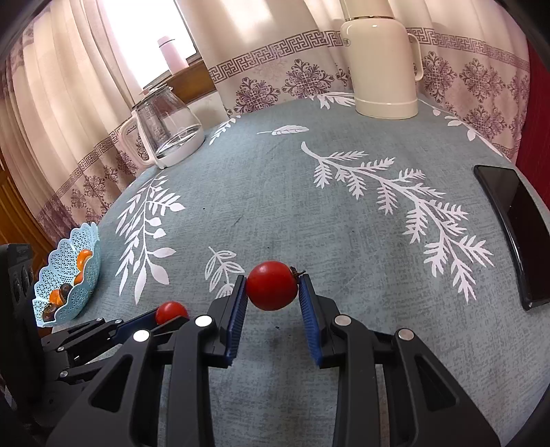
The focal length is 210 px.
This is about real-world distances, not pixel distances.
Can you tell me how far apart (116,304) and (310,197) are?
0.259 m

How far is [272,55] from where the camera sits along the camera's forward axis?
0.433 metres

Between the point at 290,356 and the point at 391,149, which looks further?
the point at 391,149

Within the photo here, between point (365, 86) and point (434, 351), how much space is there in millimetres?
369

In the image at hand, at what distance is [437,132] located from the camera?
0.212 meters

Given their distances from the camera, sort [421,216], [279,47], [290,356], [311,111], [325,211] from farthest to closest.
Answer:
[279,47], [311,111], [325,211], [421,216], [290,356]

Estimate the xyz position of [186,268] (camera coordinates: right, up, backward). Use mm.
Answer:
(-87, -42, -199)

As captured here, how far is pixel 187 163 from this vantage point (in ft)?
1.312

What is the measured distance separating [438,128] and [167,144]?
1.890ft

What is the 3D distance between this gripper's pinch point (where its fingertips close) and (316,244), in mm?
55

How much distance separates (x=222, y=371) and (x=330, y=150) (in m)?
0.262

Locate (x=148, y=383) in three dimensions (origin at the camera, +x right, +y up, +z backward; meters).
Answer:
(-0.040, -0.050, -0.045)

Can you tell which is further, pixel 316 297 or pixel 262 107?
pixel 262 107

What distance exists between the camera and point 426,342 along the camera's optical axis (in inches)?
3.42

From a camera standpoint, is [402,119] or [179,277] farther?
[402,119]

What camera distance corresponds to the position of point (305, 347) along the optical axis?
11.5 cm

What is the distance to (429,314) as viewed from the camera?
0.320 ft

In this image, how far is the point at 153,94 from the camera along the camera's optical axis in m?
0.349

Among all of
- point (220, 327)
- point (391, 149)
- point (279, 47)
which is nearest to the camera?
point (220, 327)

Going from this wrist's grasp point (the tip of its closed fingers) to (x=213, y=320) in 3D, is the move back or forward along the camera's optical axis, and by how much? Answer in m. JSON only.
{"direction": "back", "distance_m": 0.054}

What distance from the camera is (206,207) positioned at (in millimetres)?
261

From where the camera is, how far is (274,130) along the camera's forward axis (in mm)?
361

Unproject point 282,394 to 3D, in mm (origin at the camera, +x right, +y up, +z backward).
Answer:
(6, -98, -96)

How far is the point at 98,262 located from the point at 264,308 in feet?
0.925

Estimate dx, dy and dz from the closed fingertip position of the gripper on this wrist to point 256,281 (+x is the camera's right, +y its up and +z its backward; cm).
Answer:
(-1.0, 0.8, 2.0)

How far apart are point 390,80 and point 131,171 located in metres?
0.875

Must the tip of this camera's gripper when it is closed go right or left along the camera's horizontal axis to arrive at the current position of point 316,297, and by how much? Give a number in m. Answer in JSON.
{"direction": "right", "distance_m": 0.018}
